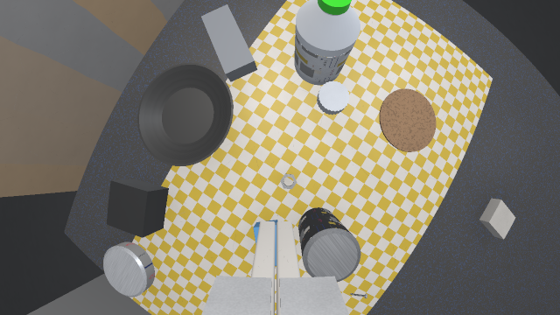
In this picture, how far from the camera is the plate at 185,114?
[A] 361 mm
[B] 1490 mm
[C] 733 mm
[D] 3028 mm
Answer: [A] 361 mm
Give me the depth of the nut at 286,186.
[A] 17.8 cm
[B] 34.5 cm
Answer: [B] 34.5 cm
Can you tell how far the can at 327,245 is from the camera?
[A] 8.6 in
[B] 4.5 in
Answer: [A] 8.6 in
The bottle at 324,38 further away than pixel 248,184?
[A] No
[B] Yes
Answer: [A] No
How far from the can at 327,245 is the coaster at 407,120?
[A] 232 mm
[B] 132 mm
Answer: [A] 232 mm
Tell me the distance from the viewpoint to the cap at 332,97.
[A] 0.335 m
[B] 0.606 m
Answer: [A] 0.335 m
